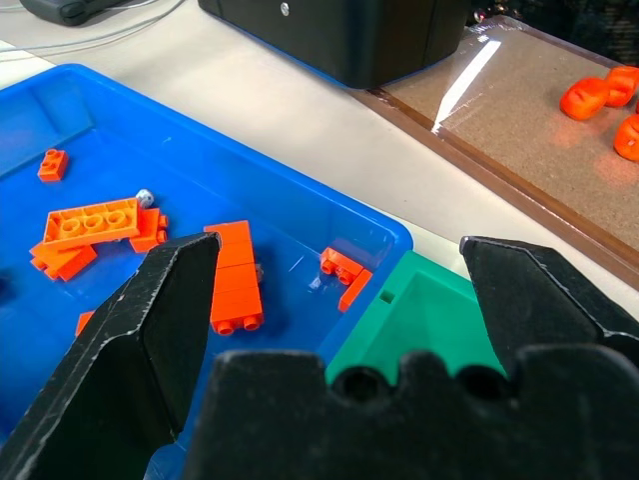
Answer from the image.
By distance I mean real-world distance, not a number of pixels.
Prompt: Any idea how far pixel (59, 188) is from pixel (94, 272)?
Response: About 100 millimeters.

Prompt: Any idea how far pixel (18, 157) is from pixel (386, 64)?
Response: About 337 millimeters.

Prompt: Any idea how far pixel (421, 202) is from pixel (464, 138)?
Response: About 93 millimeters.

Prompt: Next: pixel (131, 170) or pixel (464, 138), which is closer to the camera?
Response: Pixel (131, 170).

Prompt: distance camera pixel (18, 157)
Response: About 323 millimeters.

